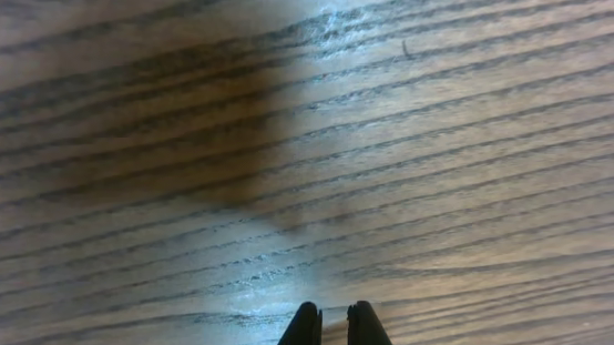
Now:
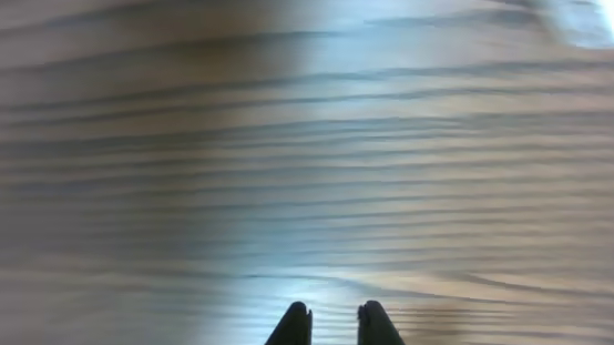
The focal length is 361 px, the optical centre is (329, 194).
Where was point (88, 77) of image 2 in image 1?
out of view
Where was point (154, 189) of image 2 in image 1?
out of view
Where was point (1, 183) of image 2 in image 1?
out of view
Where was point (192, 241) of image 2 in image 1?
out of view
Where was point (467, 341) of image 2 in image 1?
out of view
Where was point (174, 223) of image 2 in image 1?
out of view
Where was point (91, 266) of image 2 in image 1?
out of view
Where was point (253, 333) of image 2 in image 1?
out of view
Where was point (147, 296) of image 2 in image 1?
out of view
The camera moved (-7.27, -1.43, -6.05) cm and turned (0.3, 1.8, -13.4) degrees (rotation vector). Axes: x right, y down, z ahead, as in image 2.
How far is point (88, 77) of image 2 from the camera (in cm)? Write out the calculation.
Same point in image 1: out of view, so can't triangulate
Estimated depth ≈ 12.5 cm
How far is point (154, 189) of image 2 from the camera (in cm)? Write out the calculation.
Same point in image 1: out of view, so can't triangulate
Estimated depth ≈ 14.4 cm
